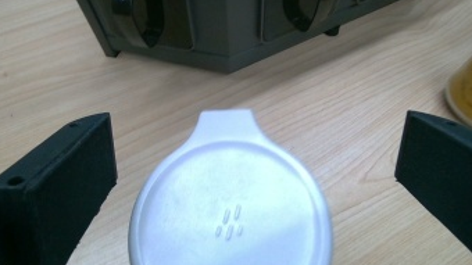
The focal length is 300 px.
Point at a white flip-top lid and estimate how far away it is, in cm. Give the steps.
Location: (231, 214)
Opposite edges: (142, 190), (318, 190)
Span in pixels = 318 - 142 = 176 px
Real span: about 5.2 cm
Distance = focal length * real span / span in pixels = 300 * 5.2 / 176 = 8.9 cm
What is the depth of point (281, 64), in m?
0.280
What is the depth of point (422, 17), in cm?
30.9
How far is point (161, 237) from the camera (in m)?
0.082
